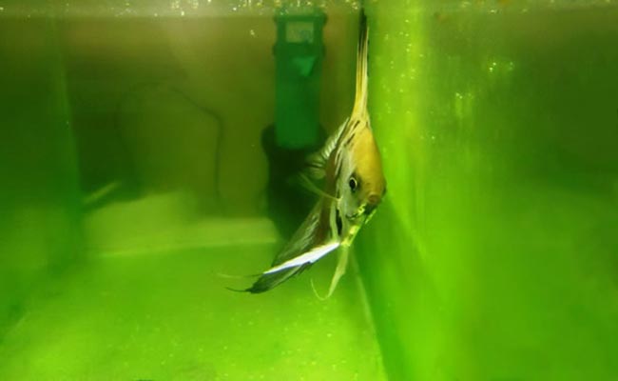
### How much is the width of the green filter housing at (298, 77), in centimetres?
4 centimetres

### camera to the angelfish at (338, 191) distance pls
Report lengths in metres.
0.46 metres

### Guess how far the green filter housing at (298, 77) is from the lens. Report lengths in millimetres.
794 millimetres

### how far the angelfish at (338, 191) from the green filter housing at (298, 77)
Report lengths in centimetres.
35 centimetres

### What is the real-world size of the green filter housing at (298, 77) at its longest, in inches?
5 inches

